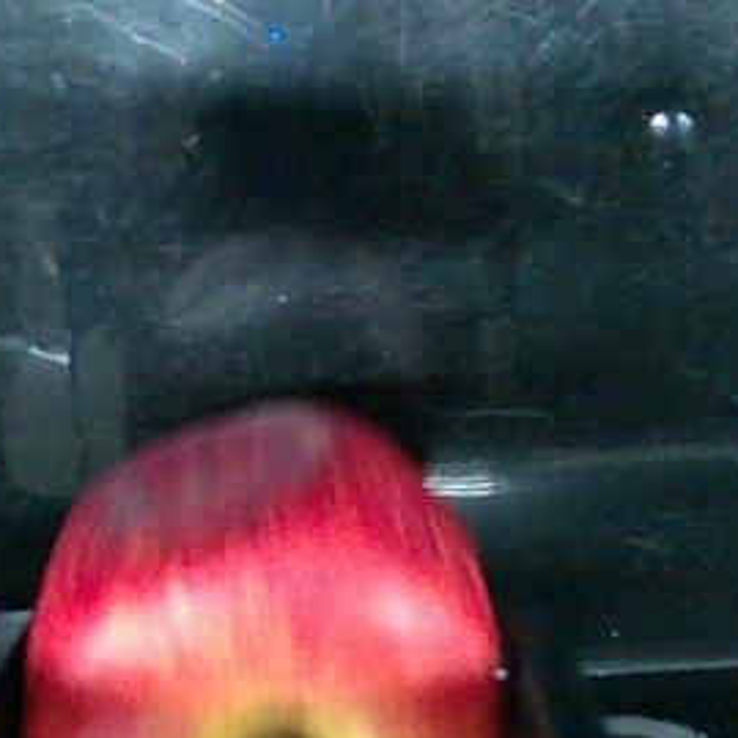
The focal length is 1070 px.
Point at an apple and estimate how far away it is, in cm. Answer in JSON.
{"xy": [264, 706], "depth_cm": 12.8}
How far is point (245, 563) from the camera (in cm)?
13.4
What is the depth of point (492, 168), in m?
0.18
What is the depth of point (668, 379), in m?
0.20
